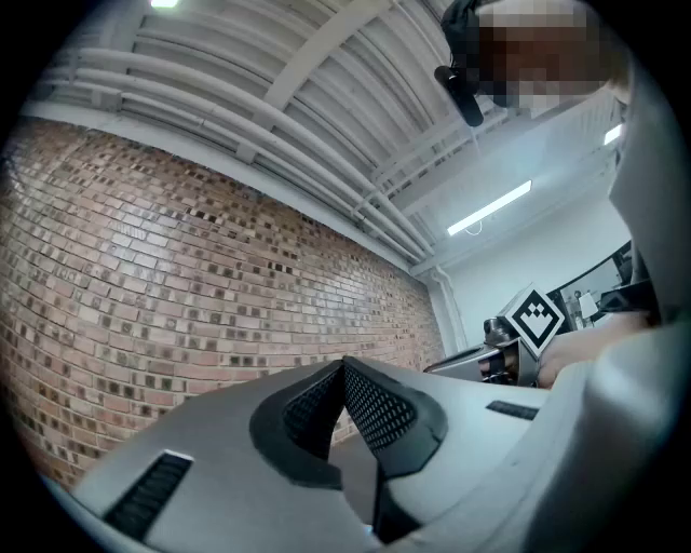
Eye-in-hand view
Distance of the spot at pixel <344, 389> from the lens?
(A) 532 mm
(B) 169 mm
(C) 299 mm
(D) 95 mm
D
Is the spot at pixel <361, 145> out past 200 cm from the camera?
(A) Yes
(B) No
B
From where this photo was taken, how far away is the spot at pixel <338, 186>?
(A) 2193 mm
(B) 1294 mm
B
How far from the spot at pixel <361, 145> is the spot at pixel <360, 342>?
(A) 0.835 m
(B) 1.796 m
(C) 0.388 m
B
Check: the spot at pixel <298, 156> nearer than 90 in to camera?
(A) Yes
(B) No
A
